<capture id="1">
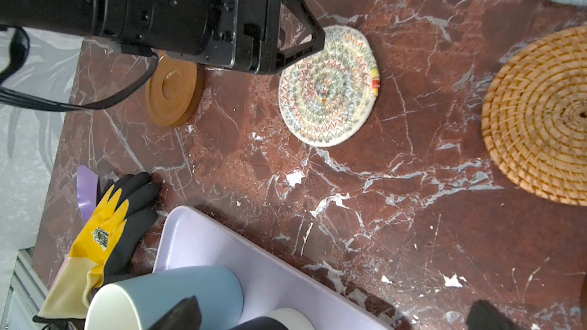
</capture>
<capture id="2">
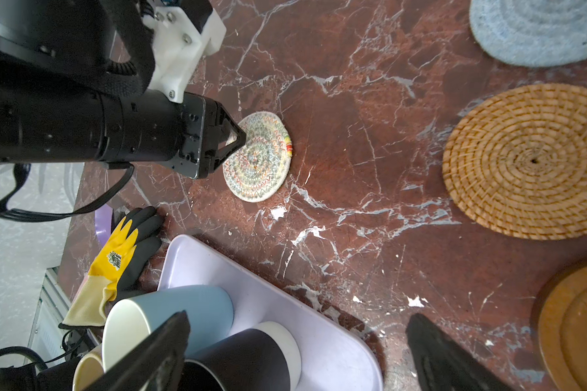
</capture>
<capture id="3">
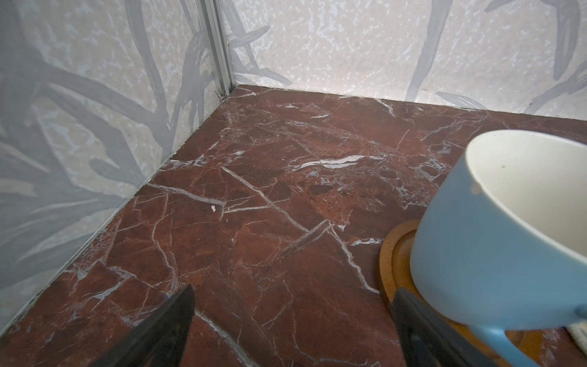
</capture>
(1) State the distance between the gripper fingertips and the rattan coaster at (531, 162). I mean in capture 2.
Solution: 200 millimeters
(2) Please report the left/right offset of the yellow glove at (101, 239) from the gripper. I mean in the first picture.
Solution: 324 millimeters to the left
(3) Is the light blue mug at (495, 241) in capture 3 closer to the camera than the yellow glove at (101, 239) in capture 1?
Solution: yes
